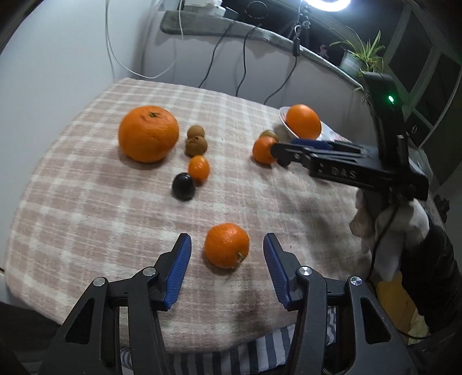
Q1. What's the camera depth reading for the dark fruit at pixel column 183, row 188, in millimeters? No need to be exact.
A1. 166 millimeters.

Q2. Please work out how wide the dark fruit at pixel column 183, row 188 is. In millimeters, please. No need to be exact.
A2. 22 millimeters.

